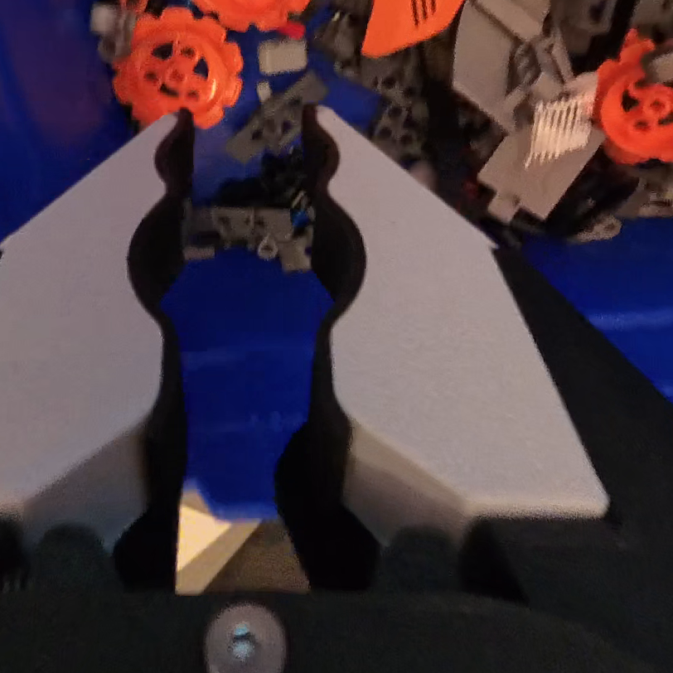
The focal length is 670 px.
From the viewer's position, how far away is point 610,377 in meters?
0.082

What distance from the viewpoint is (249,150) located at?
0.697 feet

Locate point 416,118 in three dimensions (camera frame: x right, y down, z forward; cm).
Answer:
(2.7, -7.5, 22.0)

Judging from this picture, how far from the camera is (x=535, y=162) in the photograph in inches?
8.29

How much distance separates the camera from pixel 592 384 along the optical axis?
0.082 meters

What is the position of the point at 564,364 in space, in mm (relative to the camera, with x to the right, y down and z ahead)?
(25, 2, 83)

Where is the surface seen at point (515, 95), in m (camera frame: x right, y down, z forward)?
(0.051, -0.070, 0.188)

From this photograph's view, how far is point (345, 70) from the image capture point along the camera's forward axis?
0.197m

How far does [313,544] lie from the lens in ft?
0.614

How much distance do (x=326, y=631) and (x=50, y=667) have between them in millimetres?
20

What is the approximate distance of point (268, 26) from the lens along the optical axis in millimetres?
176

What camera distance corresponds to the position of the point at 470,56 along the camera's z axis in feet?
0.618

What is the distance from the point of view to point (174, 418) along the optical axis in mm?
78
